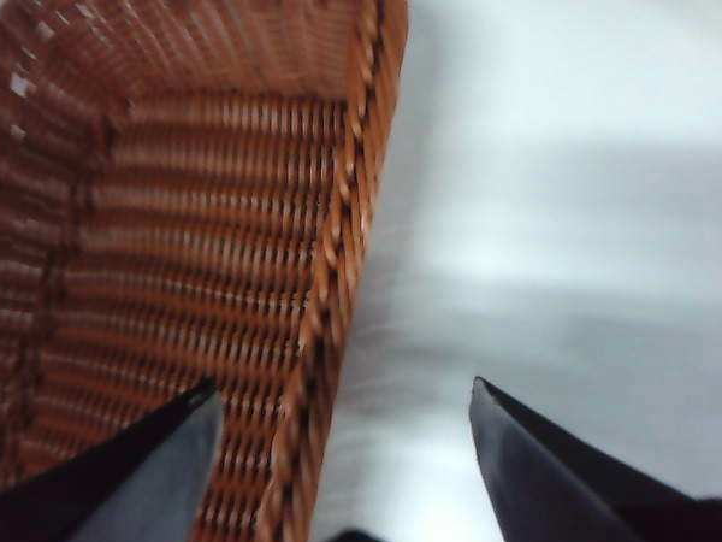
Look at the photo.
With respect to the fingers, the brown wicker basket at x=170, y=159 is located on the left.
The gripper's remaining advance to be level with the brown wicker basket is 0.156 metres.
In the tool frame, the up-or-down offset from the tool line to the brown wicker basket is 0.034 metres up.
